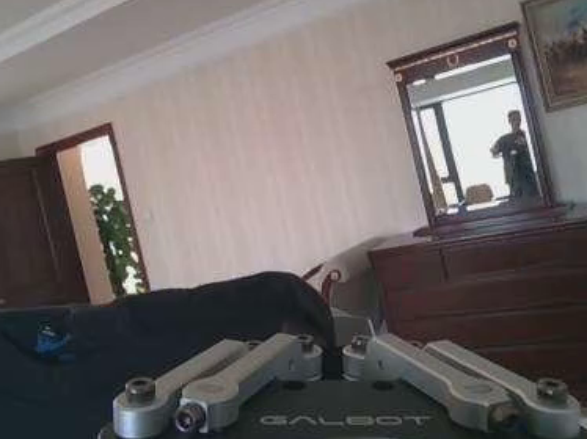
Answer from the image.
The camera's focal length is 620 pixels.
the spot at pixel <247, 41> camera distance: 393 centimeters.
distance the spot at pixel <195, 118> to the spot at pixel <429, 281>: 204 centimeters.
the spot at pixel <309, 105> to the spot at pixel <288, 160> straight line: 39 centimeters.
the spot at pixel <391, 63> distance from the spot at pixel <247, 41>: 102 centimeters.
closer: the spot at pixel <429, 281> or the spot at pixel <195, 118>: The spot at pixel <429, 281>.
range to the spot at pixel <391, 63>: 343 centimeters.
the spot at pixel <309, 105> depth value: 382 centimeters.
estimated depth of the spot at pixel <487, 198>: 337 centimeters.
